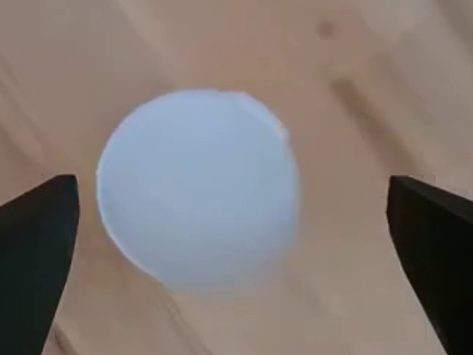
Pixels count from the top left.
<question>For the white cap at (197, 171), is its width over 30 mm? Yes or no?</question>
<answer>yes</answer>
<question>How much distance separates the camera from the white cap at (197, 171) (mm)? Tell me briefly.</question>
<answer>105 mm or so.</answer>
